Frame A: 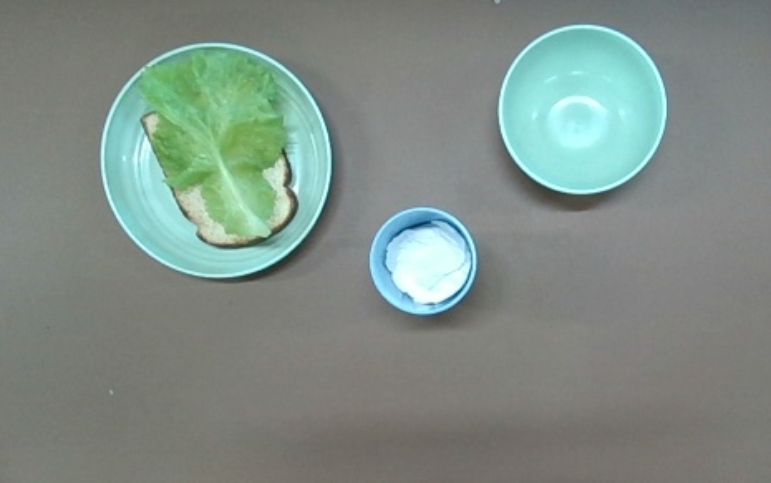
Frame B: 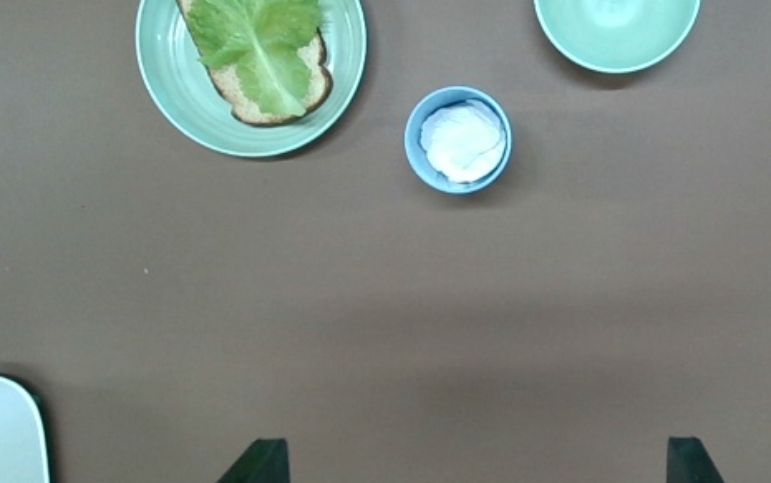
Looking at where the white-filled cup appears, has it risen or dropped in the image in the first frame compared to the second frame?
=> Dropped.
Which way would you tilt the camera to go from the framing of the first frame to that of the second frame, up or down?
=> Down.
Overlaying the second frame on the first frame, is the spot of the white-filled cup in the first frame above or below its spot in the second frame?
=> Below.
